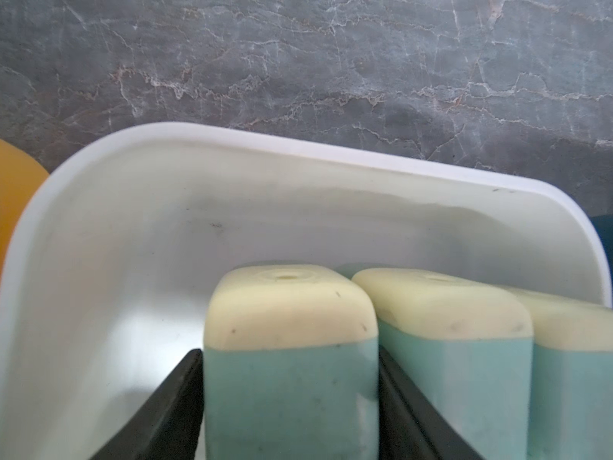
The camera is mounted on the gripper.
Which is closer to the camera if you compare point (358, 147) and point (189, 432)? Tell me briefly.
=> Between point (358, 147) and point (189, 432), the one more in the foreground is point (189, 432).
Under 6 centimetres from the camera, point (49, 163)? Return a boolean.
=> false
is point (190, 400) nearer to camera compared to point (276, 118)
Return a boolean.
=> true
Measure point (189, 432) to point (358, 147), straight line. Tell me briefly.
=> distance from point (189, 432) to point (358, 147) is roughly 16.2 centimetres
